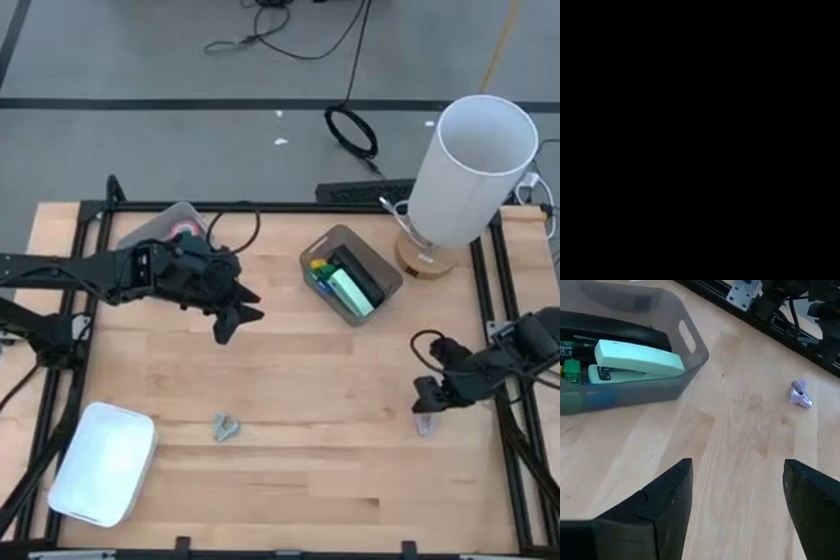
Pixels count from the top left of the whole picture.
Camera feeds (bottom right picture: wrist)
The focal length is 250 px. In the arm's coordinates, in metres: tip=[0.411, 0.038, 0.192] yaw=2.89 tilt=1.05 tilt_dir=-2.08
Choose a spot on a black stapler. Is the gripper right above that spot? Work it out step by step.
Black stapler: at (606, 328)
Going straight down, the gripper lands at: (645, 549)
Gap right in the picture: about -0.098 m
Gap up in the picture: about 0.221 m
Picture right, in the arm's axes = (cos(yaw), sin(yaw)) = (cos(2.89), sin(2.89)) = (-0.969, 0.249)
Picture up, in the arm's axes = (-sin(yaw), cos(yaw)) = (-0.249, -0.969)
Move = gap right * picture right + gap up * picture up = -0.098 * (-0.969, 0.249) + 0.221 * (-0.249, -0.969) = (0.040, -0.239) m
Goal = tip + move = (0.411, 0.038) + (0.040, -0.239) = (0.451, -0.201) m
Length of the move = sqrt(0.040^2 + (-0.239)^2) = 0.242 m
Lined up (within 0.02 m)? 0.242 >= 0.02, so no
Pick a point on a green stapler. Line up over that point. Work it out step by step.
Green stapler: at (637, 358)
Going straight down, the gripper lands at: (645, 549)
Gap right in the picture: about -0.055 m
Gap up in the picture: about 0.193 m
Picture right, in the arm's axes = (cos(yaw), sin(yaw)) = (cos(2.89), sin(2.89)) = (-0.969, 0.249)
Picture up, in the arm's axes = (-sin(yaw), cos(yaw)) = (-0.249, -0.969)
Move = gap right * picture right + gap up * picture up = -0.055 * (-0.969, 0.249) + 0.193 * (-0.249, -0.969) = (0.005, -0.201) m
Goal = tip + move = (0.411, 0.038) + (0.005, -0.201) = (0.416, -0.163) m
Length of the move = sqrt(0.005^2 + (-0.201)^2) = 0.201 m
Lined up to begin with (within 0.02 m)? 0.201 >= 0.02, so no
